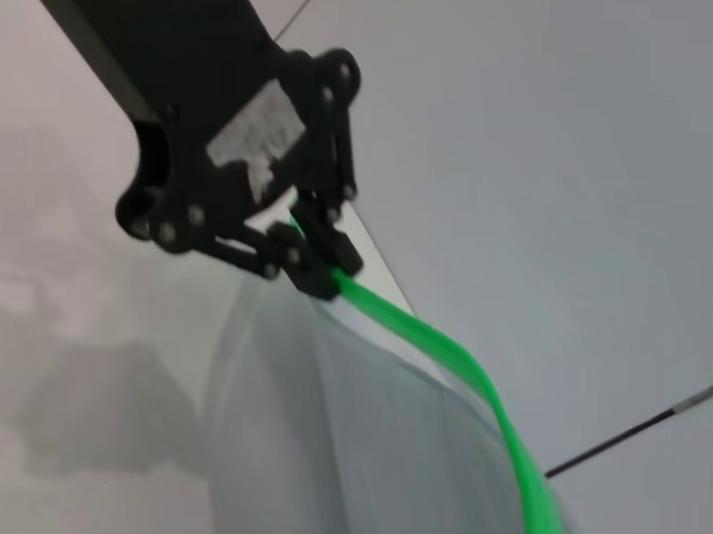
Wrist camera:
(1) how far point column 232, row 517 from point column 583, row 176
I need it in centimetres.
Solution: 27.2 cm
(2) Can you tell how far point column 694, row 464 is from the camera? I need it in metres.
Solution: 0.389 m
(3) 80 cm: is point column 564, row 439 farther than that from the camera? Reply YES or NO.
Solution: NO
